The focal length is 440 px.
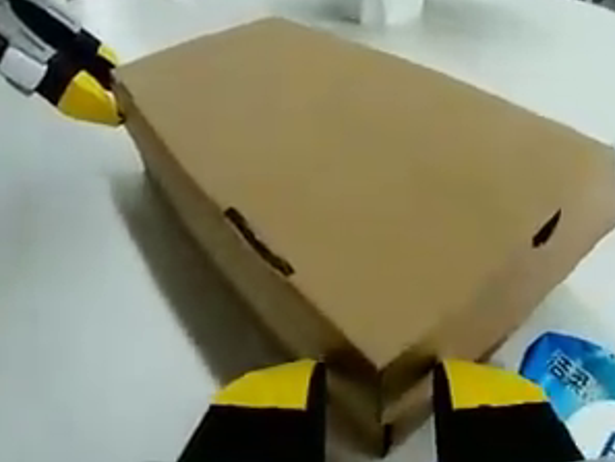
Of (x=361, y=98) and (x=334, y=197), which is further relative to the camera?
(x=361, y=98)

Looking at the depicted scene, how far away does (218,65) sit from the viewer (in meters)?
0.26

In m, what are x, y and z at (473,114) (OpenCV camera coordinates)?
(0.074, -0.052, 0.181)

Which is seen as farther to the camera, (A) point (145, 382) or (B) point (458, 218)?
(A) point (145, 382)

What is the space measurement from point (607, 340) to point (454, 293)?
0.14 meters

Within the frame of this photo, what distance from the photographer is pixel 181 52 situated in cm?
28.5

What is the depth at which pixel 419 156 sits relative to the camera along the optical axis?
0.16 m

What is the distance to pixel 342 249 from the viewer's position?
131 millimetres

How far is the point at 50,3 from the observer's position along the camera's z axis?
262 mm

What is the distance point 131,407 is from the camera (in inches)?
7.62

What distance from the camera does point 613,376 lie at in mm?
135

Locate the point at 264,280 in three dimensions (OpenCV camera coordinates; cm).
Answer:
(-1.4, 1.6, 14.3)

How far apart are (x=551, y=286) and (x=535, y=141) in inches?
2.40

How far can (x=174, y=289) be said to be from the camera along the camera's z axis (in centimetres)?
25.0

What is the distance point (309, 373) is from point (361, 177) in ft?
0.25

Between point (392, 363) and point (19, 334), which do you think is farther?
point (19, 334)

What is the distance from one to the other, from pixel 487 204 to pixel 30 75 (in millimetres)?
272

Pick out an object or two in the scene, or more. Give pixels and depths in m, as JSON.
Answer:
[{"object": "box", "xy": [357, 181], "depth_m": 0.155}]
